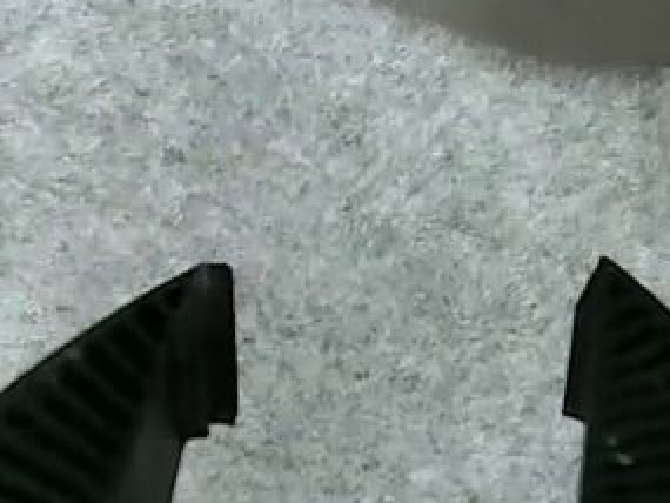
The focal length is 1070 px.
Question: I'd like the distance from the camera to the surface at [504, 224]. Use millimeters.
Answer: approximately 224 mm

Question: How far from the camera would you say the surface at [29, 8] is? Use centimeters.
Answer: approximately 18.7 cm

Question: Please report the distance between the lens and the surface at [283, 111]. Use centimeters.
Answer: approximately 20.5 cm

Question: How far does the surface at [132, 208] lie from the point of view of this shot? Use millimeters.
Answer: approximately 216 mm

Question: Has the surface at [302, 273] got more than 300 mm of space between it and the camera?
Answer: no

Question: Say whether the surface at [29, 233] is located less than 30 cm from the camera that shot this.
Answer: yes

